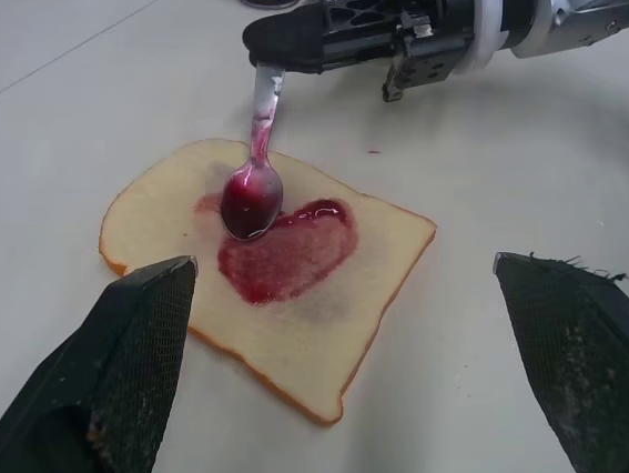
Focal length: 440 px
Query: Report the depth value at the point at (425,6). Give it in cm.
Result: It's roughly 21 centimetres from the lens.
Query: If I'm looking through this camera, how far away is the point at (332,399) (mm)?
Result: Approximately 158 millimetres.
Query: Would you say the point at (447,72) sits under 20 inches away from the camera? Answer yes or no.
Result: yes
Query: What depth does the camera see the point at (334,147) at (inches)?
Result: Approximately 10 inches.
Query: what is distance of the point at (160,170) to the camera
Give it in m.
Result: Roughly 0.23 metres from the viewpoint.
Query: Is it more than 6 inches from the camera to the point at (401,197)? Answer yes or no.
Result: yes
